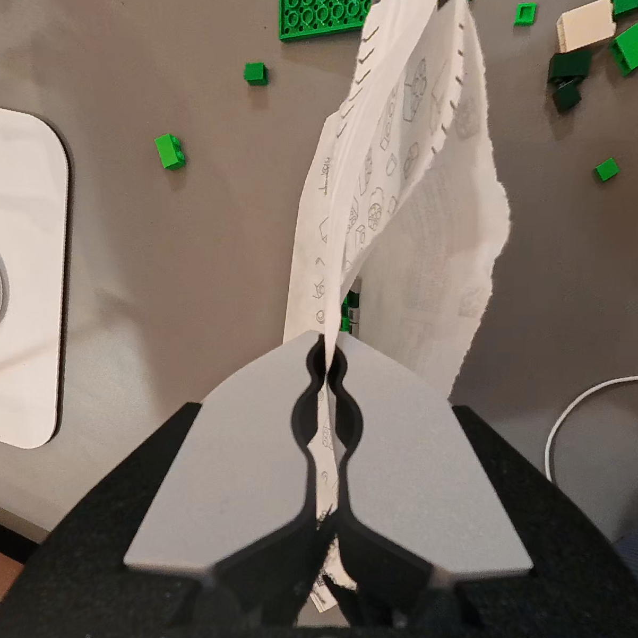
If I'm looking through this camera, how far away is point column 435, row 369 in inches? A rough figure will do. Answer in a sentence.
It's 5 inches away.
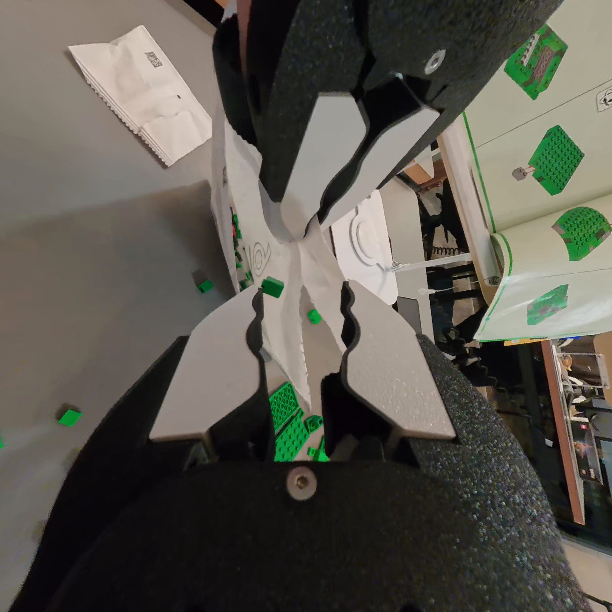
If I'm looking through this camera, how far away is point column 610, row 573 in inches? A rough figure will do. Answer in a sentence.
It's 97 inches away.
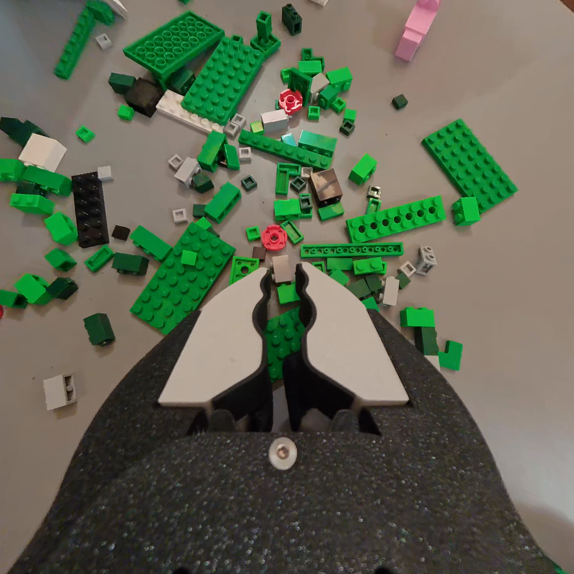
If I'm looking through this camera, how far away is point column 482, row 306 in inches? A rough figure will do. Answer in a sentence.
It's 6 inches away.
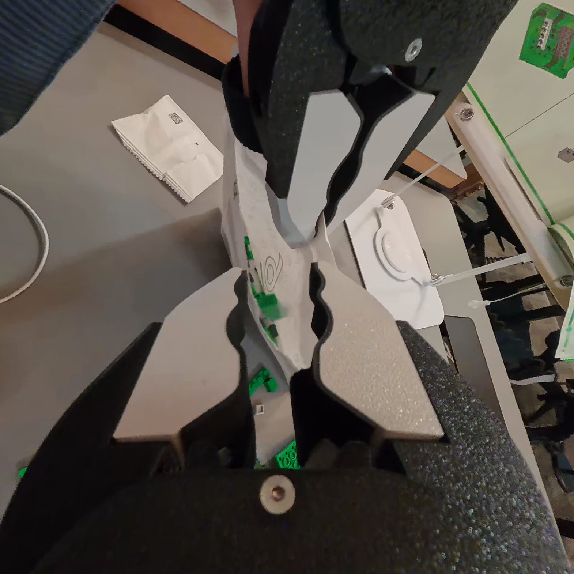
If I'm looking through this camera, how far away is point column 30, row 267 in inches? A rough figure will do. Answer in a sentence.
It's 8 inches away.
